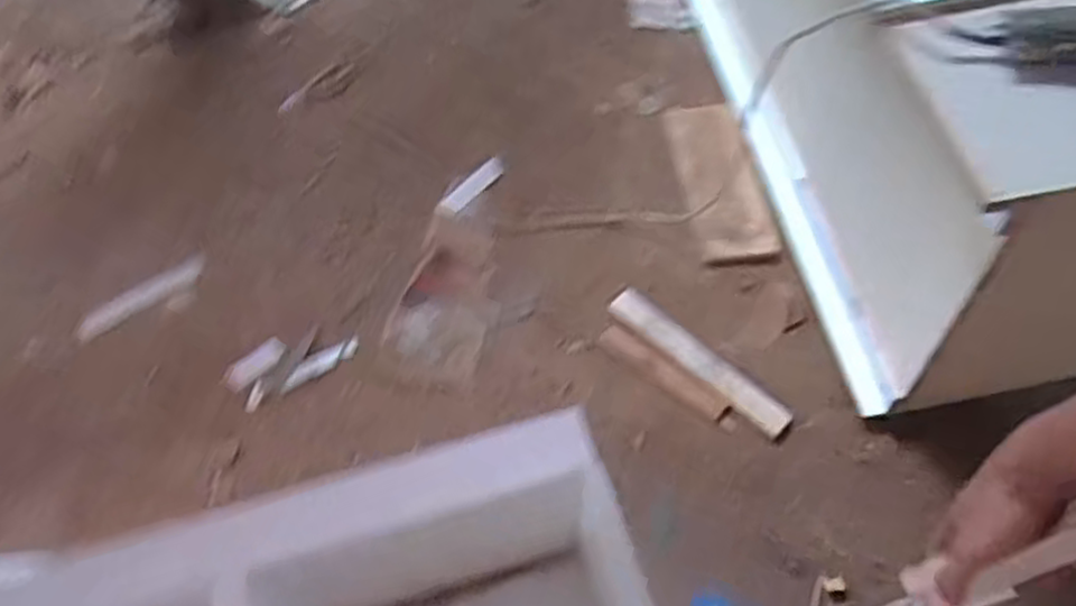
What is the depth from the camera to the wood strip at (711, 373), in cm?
145.8
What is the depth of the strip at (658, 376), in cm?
145.8
